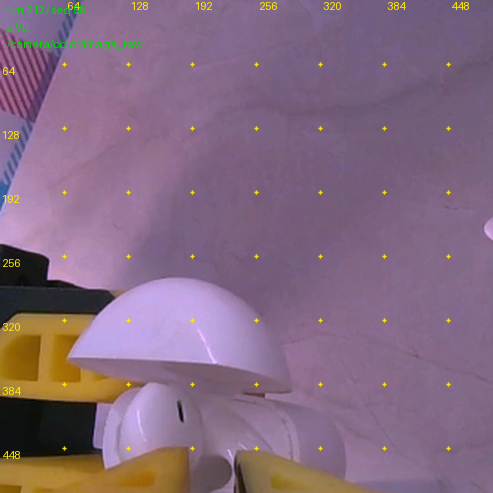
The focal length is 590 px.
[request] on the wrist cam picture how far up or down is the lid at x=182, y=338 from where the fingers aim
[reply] 1.9 cm up.
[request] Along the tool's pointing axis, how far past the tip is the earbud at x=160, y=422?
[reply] 0.9 cm.
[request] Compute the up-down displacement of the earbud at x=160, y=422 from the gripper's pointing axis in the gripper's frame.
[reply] 0.3 cm up.
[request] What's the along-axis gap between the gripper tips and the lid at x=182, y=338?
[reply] 1.1 cm.
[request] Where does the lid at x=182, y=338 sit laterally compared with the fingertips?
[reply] 0.5 cm to the left.
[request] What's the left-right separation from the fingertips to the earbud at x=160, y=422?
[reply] 0.9 cm to the left.
